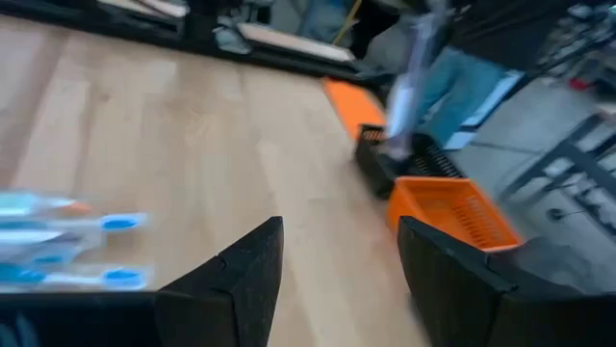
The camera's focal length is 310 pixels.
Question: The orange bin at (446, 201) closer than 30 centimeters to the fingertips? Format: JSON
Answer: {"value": false}

